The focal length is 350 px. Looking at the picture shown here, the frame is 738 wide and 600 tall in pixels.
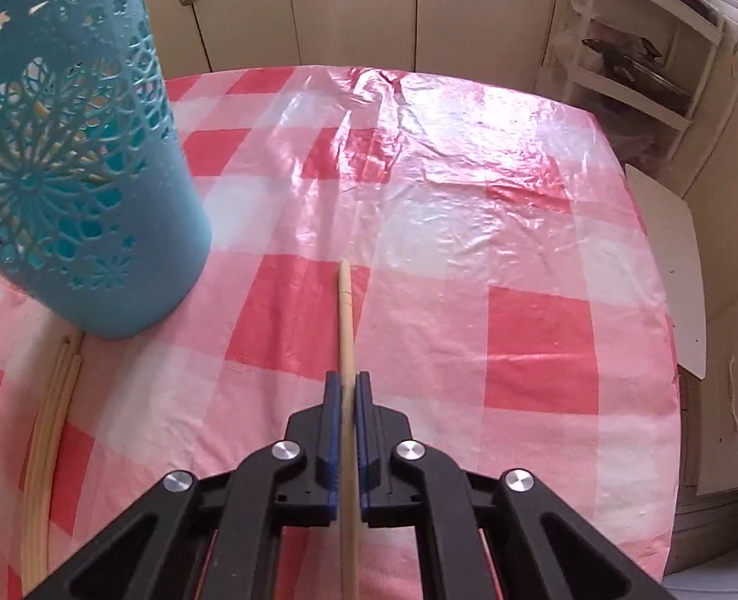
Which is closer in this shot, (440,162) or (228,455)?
(228,455)

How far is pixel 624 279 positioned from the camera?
0.151 metres

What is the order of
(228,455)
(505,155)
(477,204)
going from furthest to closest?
1. (505,155)
2. (477,204)
3. (228,455)

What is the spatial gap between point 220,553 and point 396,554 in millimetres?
82

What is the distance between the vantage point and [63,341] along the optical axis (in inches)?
5.48

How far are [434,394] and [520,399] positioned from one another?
3.6 cm

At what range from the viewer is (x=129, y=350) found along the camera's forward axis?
0.139m

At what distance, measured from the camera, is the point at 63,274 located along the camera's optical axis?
0.092 m

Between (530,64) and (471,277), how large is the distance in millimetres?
964

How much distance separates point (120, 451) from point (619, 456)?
8.52 inches

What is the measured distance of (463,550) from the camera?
4.5 cm

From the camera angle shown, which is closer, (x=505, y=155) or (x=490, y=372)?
(x=490, y=372)

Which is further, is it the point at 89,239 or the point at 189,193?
the point at 189,193

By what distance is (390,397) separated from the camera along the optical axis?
130mm

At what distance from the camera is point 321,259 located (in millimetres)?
162

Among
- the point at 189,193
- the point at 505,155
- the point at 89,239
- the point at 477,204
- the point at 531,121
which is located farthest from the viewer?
the point at 531,121

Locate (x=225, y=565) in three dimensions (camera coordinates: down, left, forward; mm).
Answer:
(42, 22, 39)

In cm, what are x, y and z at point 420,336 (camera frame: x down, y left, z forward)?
(1.5, -2.1, 14.2)

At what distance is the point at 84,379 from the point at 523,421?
20.7 centimetres

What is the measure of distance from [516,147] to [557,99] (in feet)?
2.231

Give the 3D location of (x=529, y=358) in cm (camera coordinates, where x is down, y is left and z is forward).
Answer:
(2.5, -6.8, 13.5)

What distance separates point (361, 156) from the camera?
200 mm

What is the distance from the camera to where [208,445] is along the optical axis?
0.390ft
